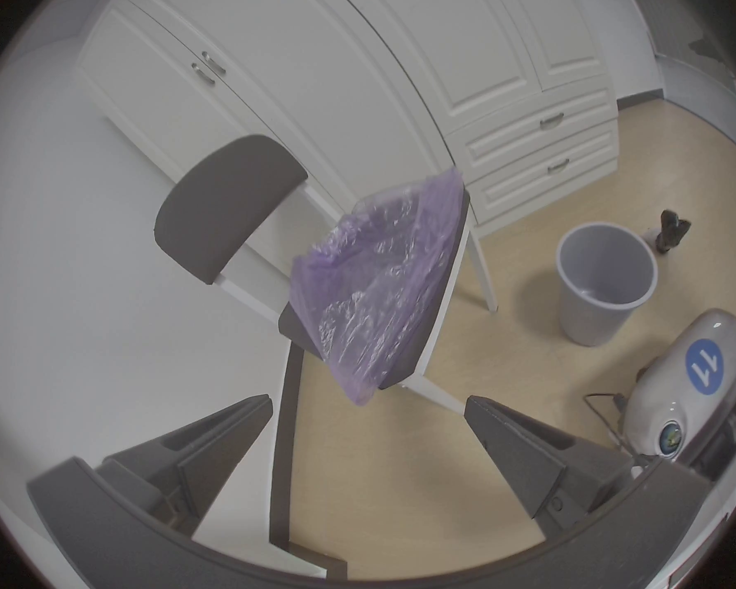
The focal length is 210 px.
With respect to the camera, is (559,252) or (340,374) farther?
(559,252)

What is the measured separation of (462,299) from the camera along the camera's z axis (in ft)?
2.375

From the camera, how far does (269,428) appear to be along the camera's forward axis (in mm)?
726

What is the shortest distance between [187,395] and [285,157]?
2.562ft

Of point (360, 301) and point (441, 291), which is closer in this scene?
point (360, 301)

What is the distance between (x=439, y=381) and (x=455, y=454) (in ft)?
0.709

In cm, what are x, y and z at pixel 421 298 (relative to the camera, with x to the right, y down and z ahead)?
(5.9, 0.4, 23.1)

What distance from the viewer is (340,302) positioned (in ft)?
0.843

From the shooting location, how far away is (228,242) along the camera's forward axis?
0.399 m

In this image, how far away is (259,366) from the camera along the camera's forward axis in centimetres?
82.4

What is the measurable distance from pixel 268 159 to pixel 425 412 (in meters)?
0.816

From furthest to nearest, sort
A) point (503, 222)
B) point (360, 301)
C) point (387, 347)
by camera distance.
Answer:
point (503, 222), point (360, 301), point (387, 347)

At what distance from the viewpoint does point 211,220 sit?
37.2 cm

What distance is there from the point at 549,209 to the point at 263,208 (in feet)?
3.356

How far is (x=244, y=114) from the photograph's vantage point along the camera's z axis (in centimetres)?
44.8

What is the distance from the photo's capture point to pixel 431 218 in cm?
28.2

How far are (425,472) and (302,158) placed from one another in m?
0.977

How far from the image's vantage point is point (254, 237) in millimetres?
763

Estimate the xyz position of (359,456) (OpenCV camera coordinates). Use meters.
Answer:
(-0.028, 0.533, 0.597)

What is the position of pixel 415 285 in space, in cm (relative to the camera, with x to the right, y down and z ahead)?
(5.0, -1.0, 22.4)

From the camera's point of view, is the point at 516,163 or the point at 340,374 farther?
the point at 516,163

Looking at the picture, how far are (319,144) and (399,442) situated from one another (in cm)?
92.2

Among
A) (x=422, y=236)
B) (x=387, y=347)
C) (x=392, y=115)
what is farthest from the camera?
(x=392, y=115)
